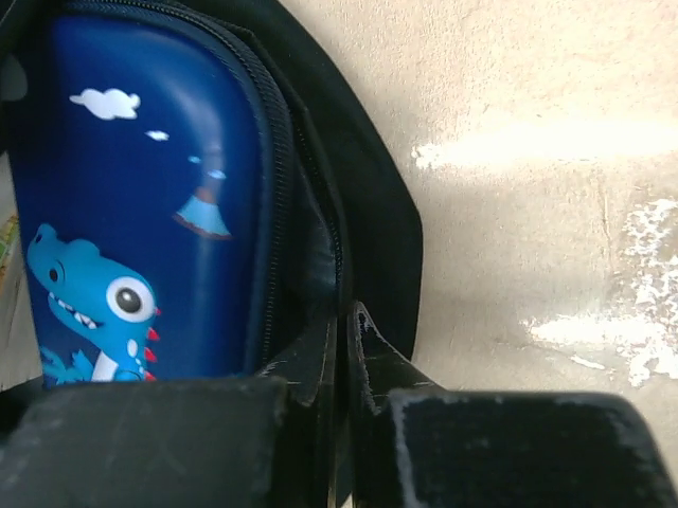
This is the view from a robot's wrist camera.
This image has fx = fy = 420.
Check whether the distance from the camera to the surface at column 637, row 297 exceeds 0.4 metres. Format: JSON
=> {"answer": false}
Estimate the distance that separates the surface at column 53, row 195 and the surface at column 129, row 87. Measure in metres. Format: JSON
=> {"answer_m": 0.052}
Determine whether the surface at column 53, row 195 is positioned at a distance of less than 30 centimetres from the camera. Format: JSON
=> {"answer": true}
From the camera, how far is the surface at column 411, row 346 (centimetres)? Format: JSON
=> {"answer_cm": 18.8}
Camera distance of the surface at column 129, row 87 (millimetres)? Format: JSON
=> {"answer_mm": 112}
